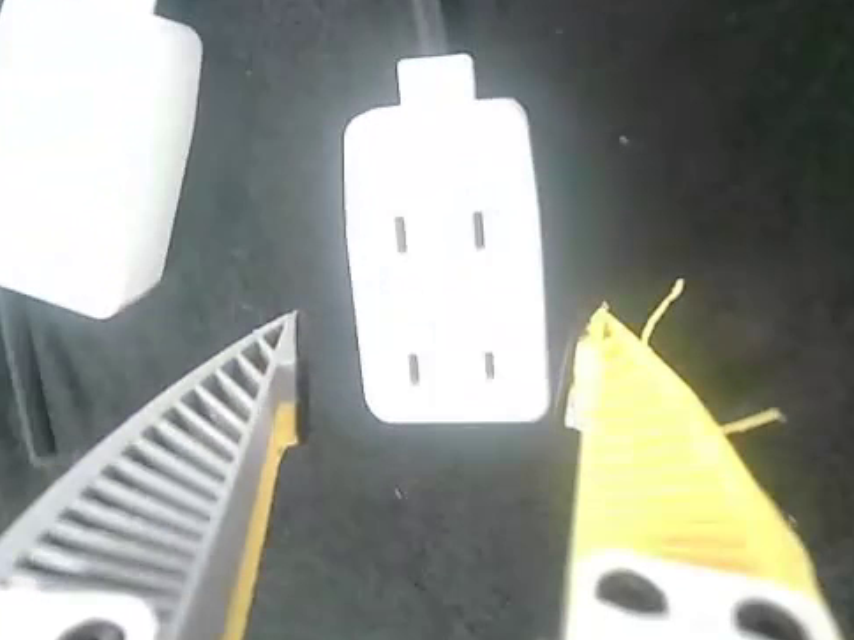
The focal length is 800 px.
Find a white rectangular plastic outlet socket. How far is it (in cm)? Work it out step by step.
Location: (445, 240)
Edge pixels: (347, 247), (540, 234)
Apparent size = √((540 − 347)² + (247 − 234)²) = 193 px
Actual size ≈ 2.7 cm
Distance = focal length × actual size ÷ apparent size = 800 × 2.7 ÷ 193 = 11.2 cm
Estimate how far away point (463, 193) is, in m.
0.109
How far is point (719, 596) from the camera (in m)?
0.071
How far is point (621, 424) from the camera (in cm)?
9.9
